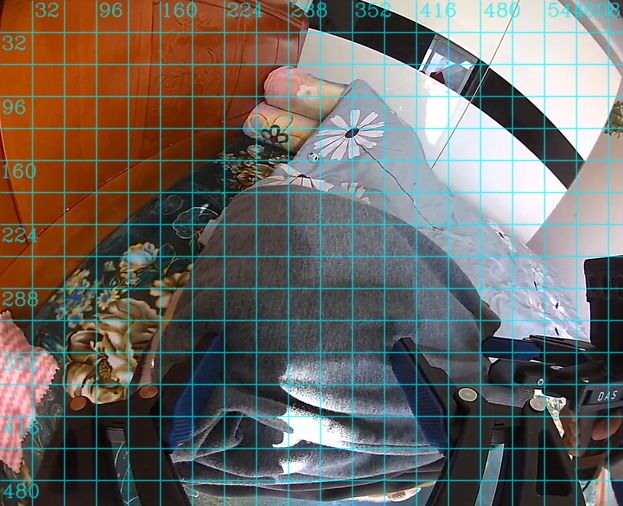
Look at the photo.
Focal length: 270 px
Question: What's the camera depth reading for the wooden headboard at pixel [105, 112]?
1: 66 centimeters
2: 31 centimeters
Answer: 2: 31 centimeters

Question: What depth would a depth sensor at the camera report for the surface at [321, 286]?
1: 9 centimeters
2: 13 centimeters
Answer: 2: 13 centimeters

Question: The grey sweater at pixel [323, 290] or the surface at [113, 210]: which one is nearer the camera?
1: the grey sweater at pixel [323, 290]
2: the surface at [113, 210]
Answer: 1: the grey sweater at pixel [323, 290]

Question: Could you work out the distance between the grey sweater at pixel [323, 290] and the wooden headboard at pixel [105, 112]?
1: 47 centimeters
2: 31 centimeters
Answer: 1: 47 centimeters

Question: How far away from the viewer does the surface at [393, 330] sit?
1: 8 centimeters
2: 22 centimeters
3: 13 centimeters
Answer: 3: 13 centimeters

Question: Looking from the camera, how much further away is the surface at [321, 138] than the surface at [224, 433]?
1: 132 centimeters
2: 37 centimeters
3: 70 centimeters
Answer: 3: 70 centimeters

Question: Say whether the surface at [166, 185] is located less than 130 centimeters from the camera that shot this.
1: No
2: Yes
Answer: 2: Yes

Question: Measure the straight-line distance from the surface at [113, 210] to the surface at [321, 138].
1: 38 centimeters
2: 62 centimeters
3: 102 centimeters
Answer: 2: 62 centimeters

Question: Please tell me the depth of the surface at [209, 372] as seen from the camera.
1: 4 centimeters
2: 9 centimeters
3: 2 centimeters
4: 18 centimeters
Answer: 2: 9 centimeters

